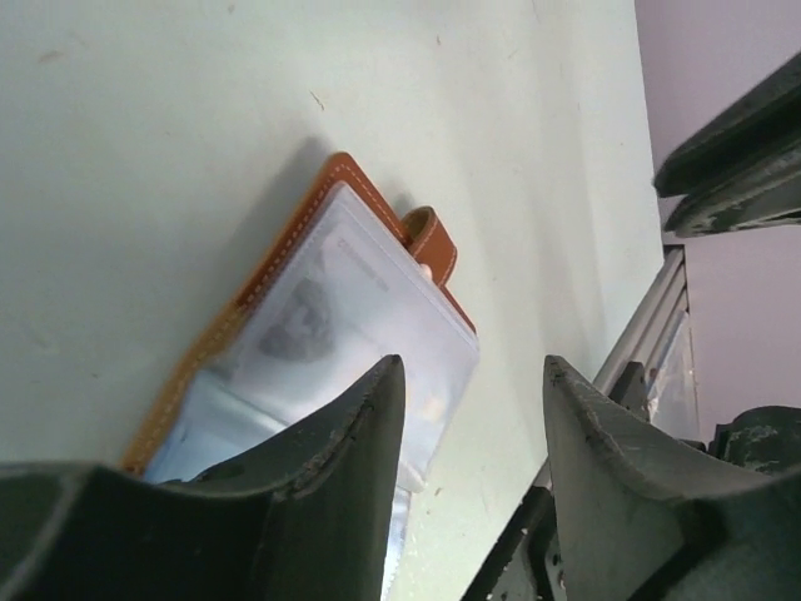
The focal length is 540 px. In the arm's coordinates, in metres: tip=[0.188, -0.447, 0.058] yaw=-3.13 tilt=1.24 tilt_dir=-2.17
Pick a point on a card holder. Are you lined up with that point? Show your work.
Card holder: pixel (418, 231)
Where the gripper would land, going straight down: (341, 358)
Gap right in the picture ≈ 0.031 m
Gap up in the picture ≈ 0.045 m
Picture right, in the arm's axes = (cos(yaw), sin(yaw)) = (cos(-3.13), sin(-3.13)) = (-1.000, -0.012)
Picture up, in the arm's axes = (-sin(yaw), cos(yaw)) = (0.012, -1.000)
Move = gap right × picture right + gap up × picture up = 0.031 × (-1.000, -0.012) + 0.045 × (0.012, -1.000) = (-0.030, -0.045) m
Target = tip + move = (0.188, -0.447) + (-0.030, -0.045) = (0.158, -0.492) m
Length of the move = √((-0.030)² + (-0.045)²) = 0.054 m
Lined up (within 0.02 m)? 0.054 ≥ 0.02, so no
